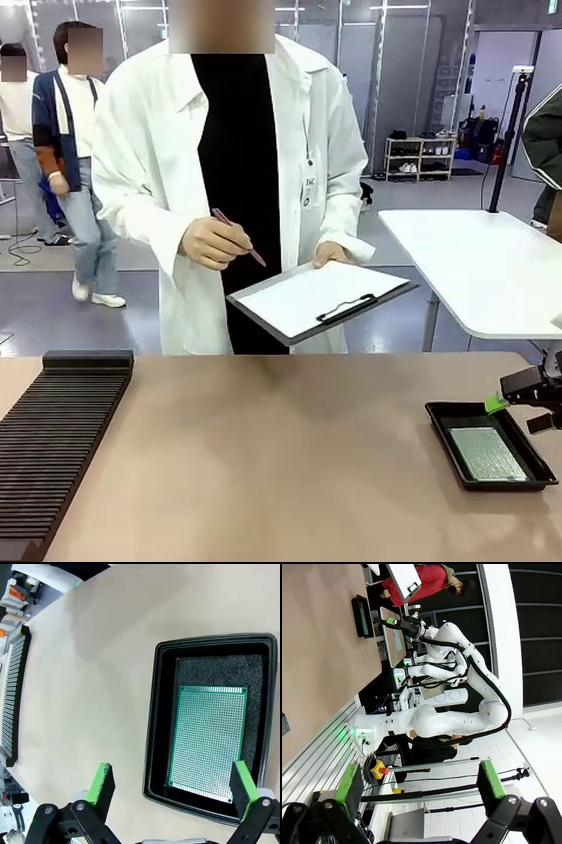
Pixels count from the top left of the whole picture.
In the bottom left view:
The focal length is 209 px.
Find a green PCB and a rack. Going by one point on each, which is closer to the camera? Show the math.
Green PCB: pixel (209, 740), depth: about 22.2 cm
Rack: pixel (13, 698), depth: about 57.1 cm
Depths: 22.2 < 57.1
Closer to the camera: green PCB
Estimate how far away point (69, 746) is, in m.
0.387
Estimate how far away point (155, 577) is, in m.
0.298
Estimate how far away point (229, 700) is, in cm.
21.4
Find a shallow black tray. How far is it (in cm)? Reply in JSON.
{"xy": [160, 710], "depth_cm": 24.2}
